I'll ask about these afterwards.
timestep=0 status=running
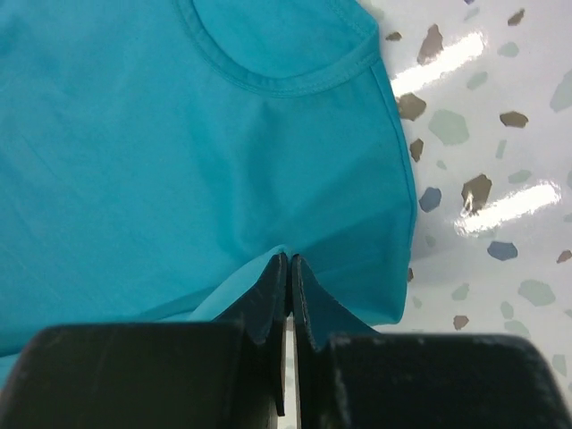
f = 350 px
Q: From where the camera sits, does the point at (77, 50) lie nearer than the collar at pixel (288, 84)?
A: no
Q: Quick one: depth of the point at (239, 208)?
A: From where the picture was taken, the point at (239, 208) is about 0.254 meters away.
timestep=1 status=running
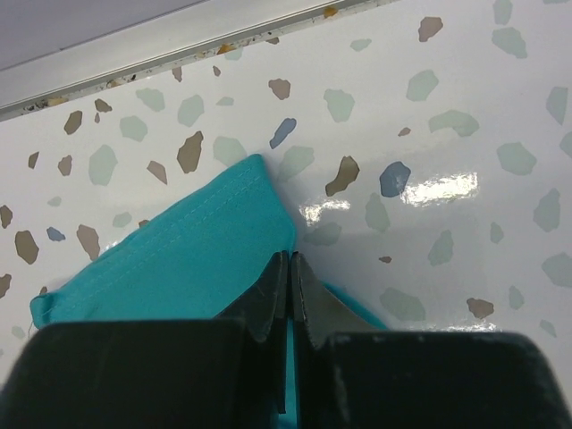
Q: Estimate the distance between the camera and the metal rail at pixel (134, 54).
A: Along the camera's viewing axis, the metal rail at pixel (134, 54) is 0.172 meters out.
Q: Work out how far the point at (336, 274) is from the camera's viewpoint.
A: By my estimate, the point at (336, 274) is 0.160 meters from the camera.
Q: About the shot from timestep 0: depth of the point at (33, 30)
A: The estimated depth of the point at (33, 30) from the camera is 0.288 meters.
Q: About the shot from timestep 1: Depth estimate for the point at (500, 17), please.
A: The scene depth at the point at (500, 17) is 0.140 meters.
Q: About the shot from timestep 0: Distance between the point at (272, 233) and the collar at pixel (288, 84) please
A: The distance from the point at (272, 233) to the collar at pixel (288, 84) is 0.101 meters.
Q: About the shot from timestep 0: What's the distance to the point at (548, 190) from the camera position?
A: From the lens, the point at (548, 190) is about 0.192 meters away.
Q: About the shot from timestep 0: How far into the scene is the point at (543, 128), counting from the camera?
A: The point at (543, 128) is at a depth of 0.187 meters.
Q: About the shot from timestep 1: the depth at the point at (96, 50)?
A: From the lens, the point at (96, 50) is about 0.177 meters away.
